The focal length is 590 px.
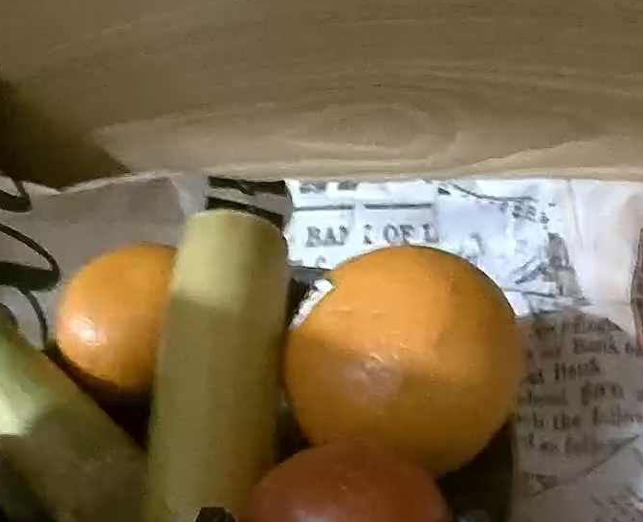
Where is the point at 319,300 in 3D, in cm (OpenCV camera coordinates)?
(-0.1, 1.1, 15.9)

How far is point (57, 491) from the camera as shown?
0.142 m

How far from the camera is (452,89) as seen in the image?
0.239m

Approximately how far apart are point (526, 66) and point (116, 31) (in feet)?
0.615

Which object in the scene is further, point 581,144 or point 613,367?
point 581,144

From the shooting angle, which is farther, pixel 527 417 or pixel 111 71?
pixel 111 71

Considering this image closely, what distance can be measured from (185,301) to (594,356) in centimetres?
14.3

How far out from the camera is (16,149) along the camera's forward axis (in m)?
0.324

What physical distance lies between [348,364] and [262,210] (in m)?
0.152

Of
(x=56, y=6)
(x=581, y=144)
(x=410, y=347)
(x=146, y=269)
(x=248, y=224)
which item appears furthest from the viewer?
(x=56, y=6)

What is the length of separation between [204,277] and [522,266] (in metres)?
0.145

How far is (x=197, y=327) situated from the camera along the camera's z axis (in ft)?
0.526

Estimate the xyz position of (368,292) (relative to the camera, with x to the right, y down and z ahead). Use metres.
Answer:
(0.012, 0.008, 0.149)

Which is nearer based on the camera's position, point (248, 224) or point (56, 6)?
point (248, 224)

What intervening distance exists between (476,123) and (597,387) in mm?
121

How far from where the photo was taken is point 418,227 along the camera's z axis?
0.871 ft

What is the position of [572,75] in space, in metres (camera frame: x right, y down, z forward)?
(0.099, -0.079, 0.217)

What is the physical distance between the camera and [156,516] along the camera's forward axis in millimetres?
134

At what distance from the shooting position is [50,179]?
33.2cm

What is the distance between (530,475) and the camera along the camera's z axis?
0.536 ft

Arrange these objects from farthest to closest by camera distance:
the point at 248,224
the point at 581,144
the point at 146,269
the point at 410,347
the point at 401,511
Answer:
the point at 581,144 > the point at 146,269 > the point at 248,224 > the point at 410,347 > the point at 401,511

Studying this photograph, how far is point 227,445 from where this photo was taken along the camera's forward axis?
5.52 inches

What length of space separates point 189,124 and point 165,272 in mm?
115
